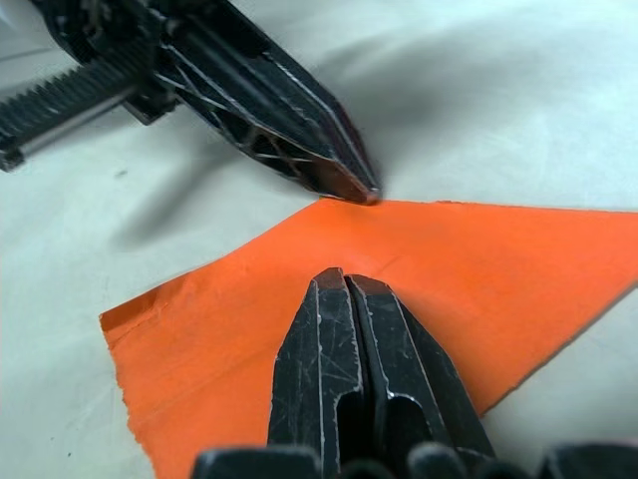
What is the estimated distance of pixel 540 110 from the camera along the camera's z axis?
13.5 centimetres

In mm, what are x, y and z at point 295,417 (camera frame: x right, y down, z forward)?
(-4, 27, 58)

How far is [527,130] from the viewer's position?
0.427 ft

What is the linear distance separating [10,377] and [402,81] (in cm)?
16.2

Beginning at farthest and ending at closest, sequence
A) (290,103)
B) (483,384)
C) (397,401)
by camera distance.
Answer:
(290,103) → (483,384) → (397,401)

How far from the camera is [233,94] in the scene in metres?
0.110

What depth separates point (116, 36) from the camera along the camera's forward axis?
11.2cm

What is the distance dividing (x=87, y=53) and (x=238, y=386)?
106mm

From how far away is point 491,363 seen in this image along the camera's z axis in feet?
0.288

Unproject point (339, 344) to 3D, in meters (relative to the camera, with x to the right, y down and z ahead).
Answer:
(0.003, 0.018, 0.067)

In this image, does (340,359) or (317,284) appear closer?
(340,359)

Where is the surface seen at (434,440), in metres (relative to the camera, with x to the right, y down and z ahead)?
(0.016, 0.028, 0.054)

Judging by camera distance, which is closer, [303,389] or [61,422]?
[303,389]

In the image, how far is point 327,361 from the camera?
0.208 ft

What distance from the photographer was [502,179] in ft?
0.391

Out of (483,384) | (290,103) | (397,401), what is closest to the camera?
(397,401)

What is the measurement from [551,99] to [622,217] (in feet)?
0.186

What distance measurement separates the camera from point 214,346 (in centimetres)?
9.8

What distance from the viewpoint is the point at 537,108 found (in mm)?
136

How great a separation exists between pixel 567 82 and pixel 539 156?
4.3 centimetres

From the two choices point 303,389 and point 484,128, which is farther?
point 484,128

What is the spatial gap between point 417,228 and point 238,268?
0.054 meters

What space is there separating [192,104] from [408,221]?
0.076 meters
